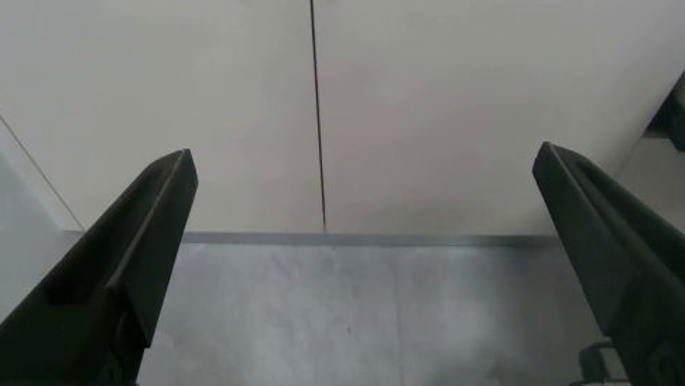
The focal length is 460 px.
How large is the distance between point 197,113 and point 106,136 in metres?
0.123

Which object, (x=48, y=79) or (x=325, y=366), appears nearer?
(x=48, y=79)

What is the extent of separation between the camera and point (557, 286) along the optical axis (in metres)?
0.758

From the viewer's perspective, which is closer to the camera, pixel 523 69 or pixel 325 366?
pixel 523 69

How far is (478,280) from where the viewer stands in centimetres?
76.1

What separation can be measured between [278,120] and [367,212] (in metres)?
0.199

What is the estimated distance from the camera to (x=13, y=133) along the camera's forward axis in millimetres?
543

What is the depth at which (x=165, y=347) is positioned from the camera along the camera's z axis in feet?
2.261

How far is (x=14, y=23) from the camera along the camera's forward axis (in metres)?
0.429

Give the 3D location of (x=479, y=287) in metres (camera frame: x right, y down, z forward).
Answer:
(0.221, 0.152, 0.752)

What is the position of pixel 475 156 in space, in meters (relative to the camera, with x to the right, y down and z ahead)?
(0.161, -0.046, 0.562)

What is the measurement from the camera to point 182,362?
677mm

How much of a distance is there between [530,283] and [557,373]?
14.3cm

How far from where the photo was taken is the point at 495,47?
447 millimetres

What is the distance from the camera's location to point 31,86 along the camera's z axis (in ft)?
1.593

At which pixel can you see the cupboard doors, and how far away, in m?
(314,65), 0.464 m

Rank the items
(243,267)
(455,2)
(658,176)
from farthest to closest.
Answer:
(243,267)
(658,176)
(455,2)

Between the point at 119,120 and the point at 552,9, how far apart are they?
1.540ft
